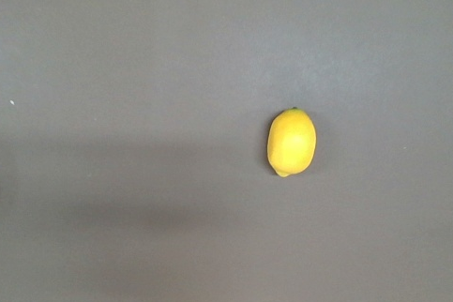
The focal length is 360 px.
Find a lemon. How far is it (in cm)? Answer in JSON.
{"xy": [293, 134], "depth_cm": 45.8}
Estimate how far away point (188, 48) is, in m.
0.49
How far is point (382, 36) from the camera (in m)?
0.48
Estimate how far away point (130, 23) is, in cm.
48.1
